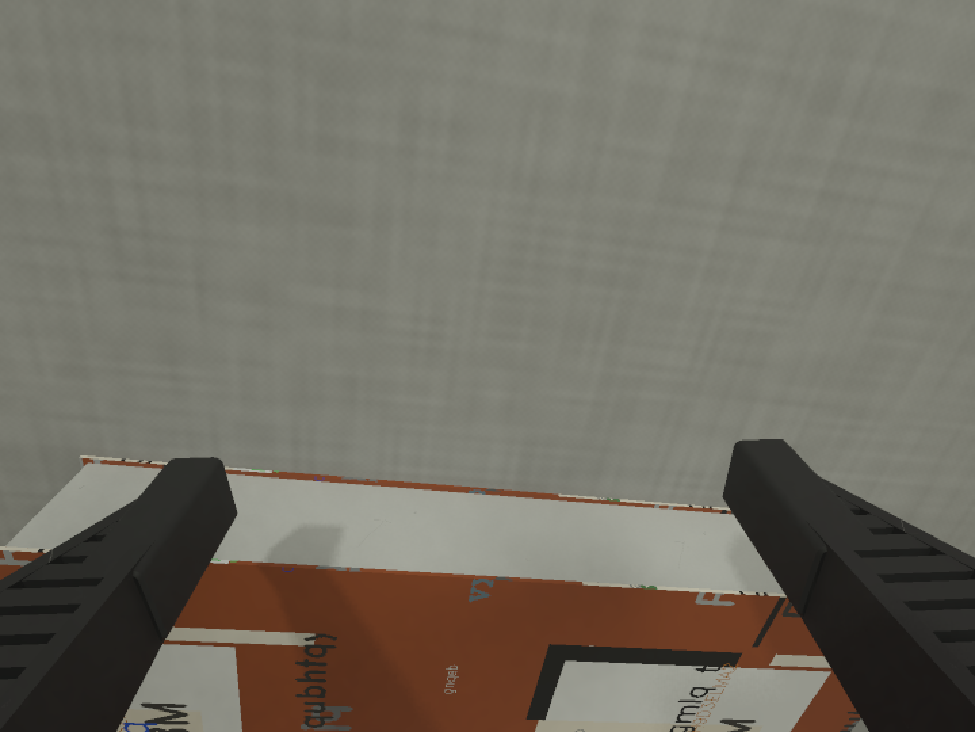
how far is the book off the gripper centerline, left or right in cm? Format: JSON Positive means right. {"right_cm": -0.4}
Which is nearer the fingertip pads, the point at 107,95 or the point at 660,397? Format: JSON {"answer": "point at 660,397"}
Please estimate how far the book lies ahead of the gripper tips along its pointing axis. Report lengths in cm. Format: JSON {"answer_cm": 0.8}
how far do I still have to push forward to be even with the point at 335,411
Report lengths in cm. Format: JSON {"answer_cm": 3.9}
